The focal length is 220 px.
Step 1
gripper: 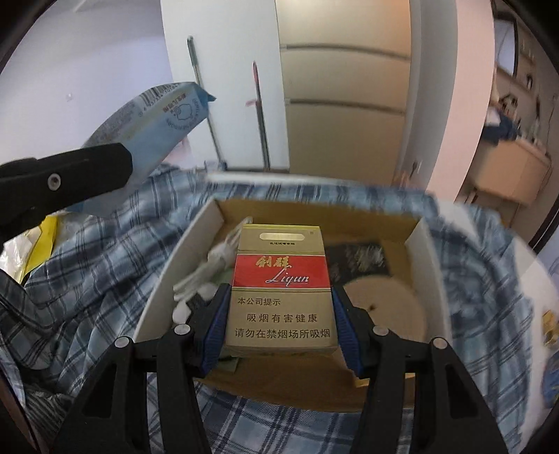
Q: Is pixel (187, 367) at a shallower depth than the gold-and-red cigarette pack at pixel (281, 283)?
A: Yep
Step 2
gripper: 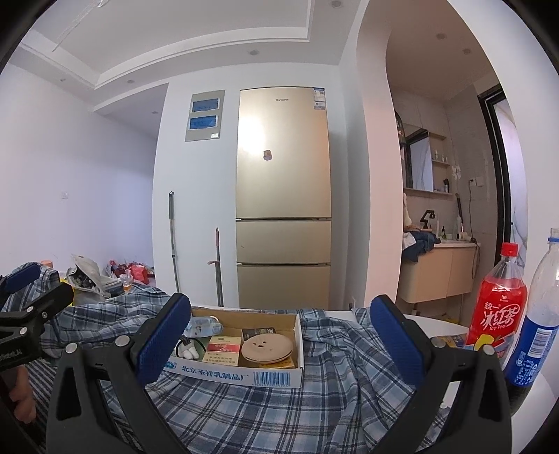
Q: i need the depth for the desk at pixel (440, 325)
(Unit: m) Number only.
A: 0.371
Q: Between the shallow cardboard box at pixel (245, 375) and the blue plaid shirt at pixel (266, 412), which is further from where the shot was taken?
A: shallow cardboard box
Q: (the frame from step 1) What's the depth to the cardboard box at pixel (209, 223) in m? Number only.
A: 0.237
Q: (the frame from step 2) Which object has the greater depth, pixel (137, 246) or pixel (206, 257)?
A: pixel (137, 246)
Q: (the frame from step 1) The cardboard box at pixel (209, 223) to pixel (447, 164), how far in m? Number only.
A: 1.192
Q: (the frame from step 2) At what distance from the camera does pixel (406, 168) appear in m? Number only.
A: 1.715
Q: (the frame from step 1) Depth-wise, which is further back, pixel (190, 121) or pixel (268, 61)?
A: pixel (268, 61)
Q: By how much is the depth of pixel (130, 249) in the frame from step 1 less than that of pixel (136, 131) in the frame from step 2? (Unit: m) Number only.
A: 2.501
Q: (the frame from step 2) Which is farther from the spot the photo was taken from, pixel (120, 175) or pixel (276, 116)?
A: pixel (120, 175)
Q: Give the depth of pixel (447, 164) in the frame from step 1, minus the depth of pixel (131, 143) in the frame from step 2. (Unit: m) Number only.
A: -1.841
